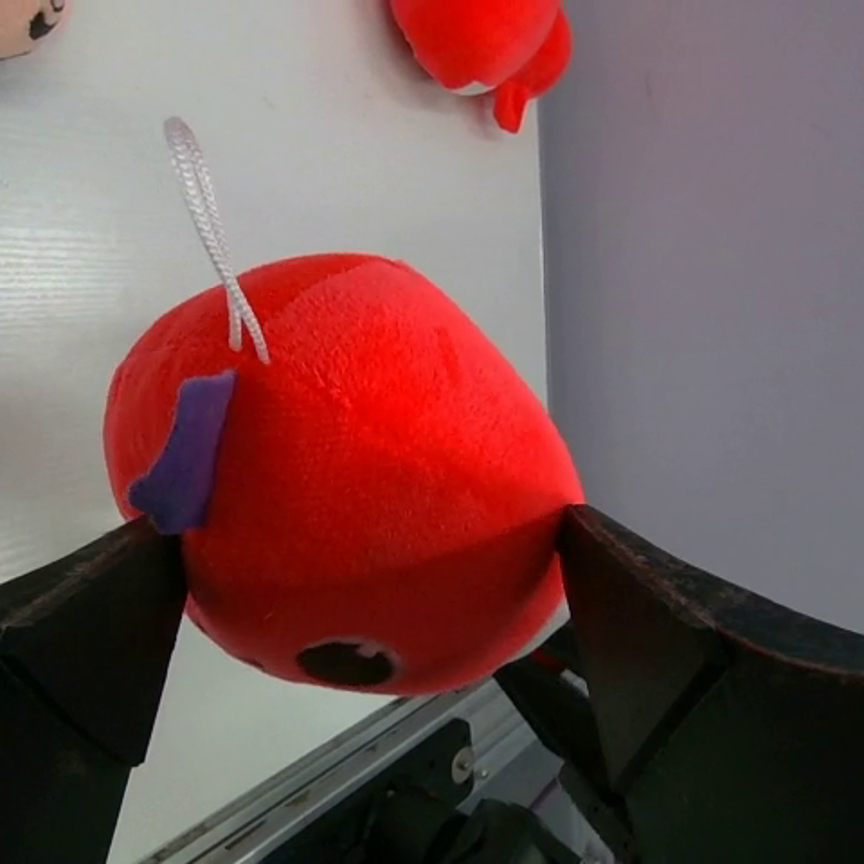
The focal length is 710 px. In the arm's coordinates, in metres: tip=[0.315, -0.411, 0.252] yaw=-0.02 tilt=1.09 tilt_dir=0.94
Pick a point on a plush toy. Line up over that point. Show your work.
Plush toy: pixel (479, 45)
Where the gripper would land: (375, 518)
Error right in the image ≈ 0.252 m
Error up in the image ≈ 0.234 m
Image right, in the arm's axes = (cos(yaw), sin(yaw)) = (cos(-0.02), sin(-0.02)) = (1.000, -0.020)
Image up, in the arm's axes = (-sin(yaw), cos(yaw)) = (0.020, 1.000)
Move = error right × image right + error up × image up = 0.252 × (1.000, -0.020) + 0.234 × (0.020, 1.000) = (0.257, 0.229) m
New position = tip + move = (0.315, -0.411) + (0.257, 0.229) = (0.572, -0.182) m
Distance to move = √(0.257² + 0.229²) = 0.344 m
Lined up before the move (within 0.02 m)? 0.344 ≥ 0.02, so no
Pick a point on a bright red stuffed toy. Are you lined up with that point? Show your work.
Bright red stuffed toy: pixel (364, 481)
Where the gripper would land: (375, 518)
Error right in the image ≈ -0.018 m
Error up in the image ≈ 0.011 m
Image right, in the arm's axes = (cos(yaw), sin(yaw)) = (cos(-0.02), sin(-0.02)) = (1.000, -0.020)
Image up, in the arm's axes = (-sin(yaw), cos(yaw)) = (0.020, 1.000)
Move = error right × image right + error up × image up = -0.018 × (1.000, -0.020) + 0.011 × (0.020, 1.000) = (-0.018, 0.011) m
New position = tip + move = (0.315, -0.411) + (-0.018, 0.011) = (0.297, -0.400) m
Distance to move = √((-0.018)² + 0.011²) = 0.021 m
Lined up (within 0.02 m)? 0.021 ≥ 0.02, so no
